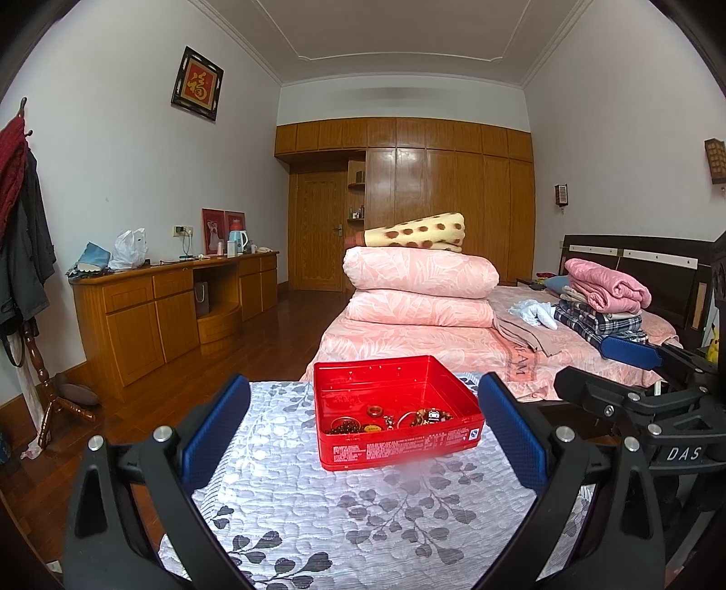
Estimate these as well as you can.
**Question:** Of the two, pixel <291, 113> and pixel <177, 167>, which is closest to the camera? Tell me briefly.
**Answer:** Pixel <291, 113> and pixel <177, 167> differ in depth, and the closer of them is pixel <177, 167>.

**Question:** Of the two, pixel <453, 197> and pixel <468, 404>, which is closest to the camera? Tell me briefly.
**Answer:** Pixel <453, 197> and pixel <468, 404> differ in depth, and the closer of them is pixel <468, 404>.

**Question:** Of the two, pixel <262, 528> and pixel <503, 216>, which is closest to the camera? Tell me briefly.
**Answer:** Pixel <262, 528> and pixel <503, 216> differ in depth, and the closer of them is pixel <262, 528>.

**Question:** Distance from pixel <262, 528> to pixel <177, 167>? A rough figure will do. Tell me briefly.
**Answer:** As the crow flies, pixel <177, 167> to pixel <262, 528> is 9 ft.

